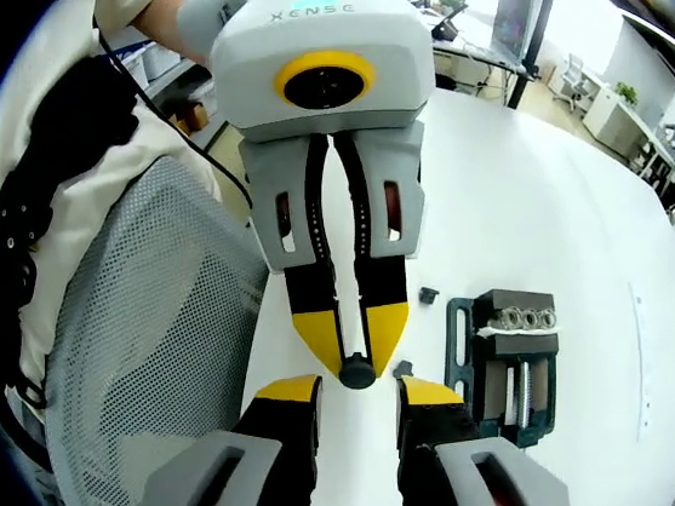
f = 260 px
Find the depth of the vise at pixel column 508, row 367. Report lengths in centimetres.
Roughly 18.2 cm from the viewpoint.
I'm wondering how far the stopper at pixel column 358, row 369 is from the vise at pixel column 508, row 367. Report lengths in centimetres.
Just about 16.9 cm.
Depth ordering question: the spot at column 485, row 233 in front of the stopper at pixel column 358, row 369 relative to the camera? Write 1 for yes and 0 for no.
0
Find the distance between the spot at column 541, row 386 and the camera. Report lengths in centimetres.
16.3 cm.
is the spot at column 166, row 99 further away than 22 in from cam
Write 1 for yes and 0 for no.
1
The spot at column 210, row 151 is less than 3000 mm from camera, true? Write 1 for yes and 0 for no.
1
